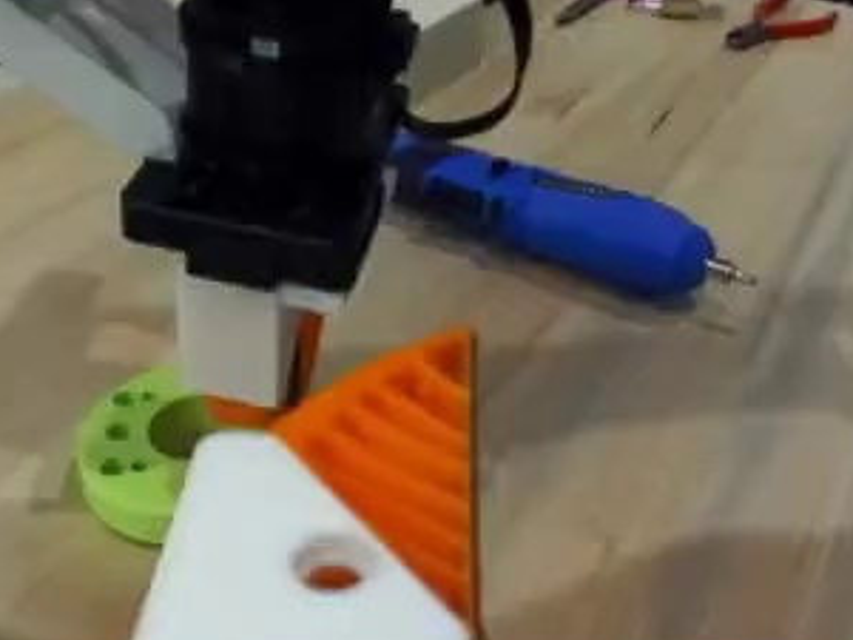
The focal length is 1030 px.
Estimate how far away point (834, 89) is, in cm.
75.2
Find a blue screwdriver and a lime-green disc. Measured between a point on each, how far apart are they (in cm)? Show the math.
Blue screwdriver: at (555, 220), depth ~ 50.9 cm
Lime-green disc: at (140, 456), depth ~ 37.5 cm
Gap in the image plane ~ 18.8 cm
Depth gap = 50.9 - 37.5 = 13.4 cm
Distance = sqrt(gap in the image plane**2 + depth gap**2) = sqrt(18.8**2 + 13.4**2) = 23.1 cm
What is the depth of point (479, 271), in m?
0.528
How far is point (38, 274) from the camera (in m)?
0.505
